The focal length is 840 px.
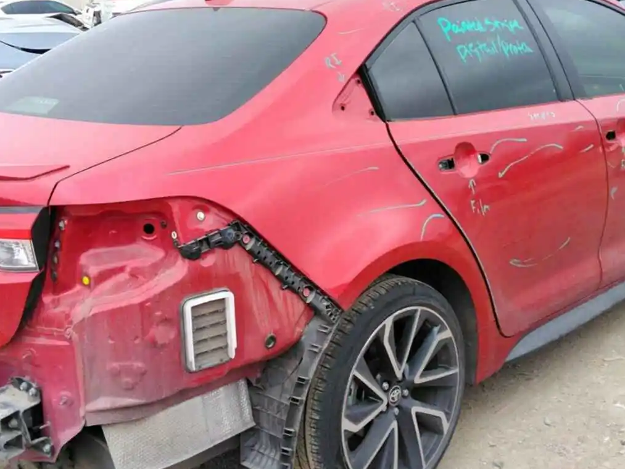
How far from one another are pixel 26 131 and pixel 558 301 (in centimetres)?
205

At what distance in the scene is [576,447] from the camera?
3.04 m

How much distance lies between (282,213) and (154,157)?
0.38 m

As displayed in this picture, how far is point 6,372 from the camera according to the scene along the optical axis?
231 centimetres

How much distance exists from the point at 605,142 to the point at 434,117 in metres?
0.96

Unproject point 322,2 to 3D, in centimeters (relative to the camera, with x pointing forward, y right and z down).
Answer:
(284, 4, -80)

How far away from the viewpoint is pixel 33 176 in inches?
84.2

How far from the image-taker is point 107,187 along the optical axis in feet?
6.90

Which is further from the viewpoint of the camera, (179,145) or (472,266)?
(472,266)

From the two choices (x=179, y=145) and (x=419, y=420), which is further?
(x=419, y=420)

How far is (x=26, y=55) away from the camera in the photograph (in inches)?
251

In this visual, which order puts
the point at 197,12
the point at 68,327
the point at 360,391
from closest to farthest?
1. the point at 68,327
2. the point at 360,391
3. the point at 197,12

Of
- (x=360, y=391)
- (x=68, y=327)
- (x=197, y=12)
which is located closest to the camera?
(x=68, y=327)

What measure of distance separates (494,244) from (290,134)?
93 centimetres

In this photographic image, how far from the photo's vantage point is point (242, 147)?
90.8 inches

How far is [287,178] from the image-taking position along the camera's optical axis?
2.35 metres

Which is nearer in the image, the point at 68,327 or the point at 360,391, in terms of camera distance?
the point at 68,327

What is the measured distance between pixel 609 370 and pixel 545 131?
114cm

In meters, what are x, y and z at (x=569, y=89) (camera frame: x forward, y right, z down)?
(3.35, 1.05, -0.59)

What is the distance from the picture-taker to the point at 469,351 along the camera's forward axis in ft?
9.82

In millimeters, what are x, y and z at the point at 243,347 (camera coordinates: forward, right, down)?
(2270, -183, 297)

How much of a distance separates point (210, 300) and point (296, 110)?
649 mm

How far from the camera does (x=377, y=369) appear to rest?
2.69 m
